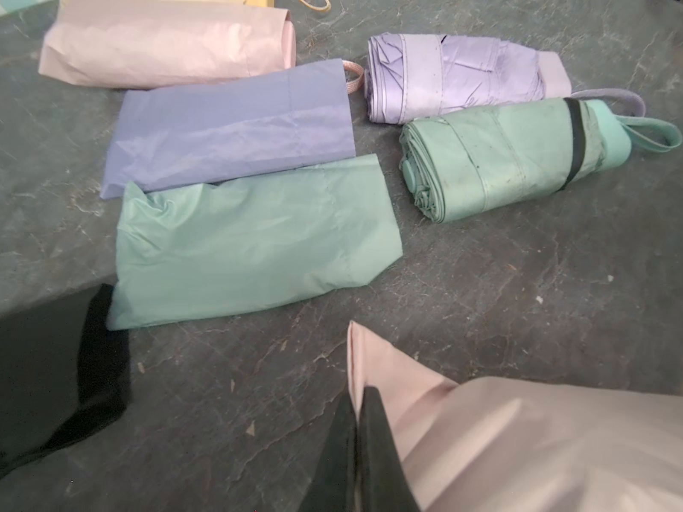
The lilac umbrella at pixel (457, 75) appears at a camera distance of 209 millimetres.
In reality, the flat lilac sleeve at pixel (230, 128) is 67 millimetres wide.
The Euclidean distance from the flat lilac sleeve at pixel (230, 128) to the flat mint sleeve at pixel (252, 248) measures 76 millimetres.
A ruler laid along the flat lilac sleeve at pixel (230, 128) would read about 162 millimetres.
